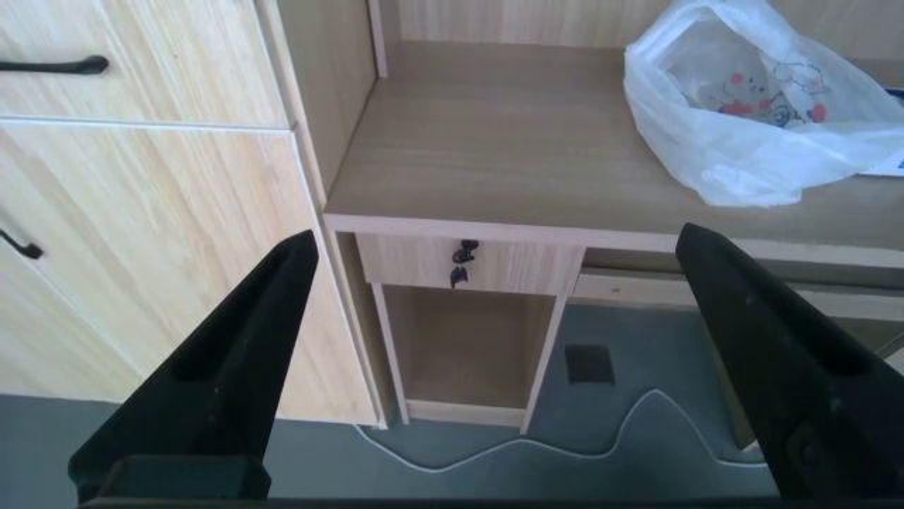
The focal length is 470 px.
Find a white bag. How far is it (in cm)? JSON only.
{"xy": [764, 126], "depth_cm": 47.8}
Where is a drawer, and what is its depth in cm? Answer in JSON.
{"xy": [187, 75], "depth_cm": 40.4}
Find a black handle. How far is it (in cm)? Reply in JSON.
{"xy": [89, 65], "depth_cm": 39.5}
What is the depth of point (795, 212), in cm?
53.3
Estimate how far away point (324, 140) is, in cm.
50.4
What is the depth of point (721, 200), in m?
0.513
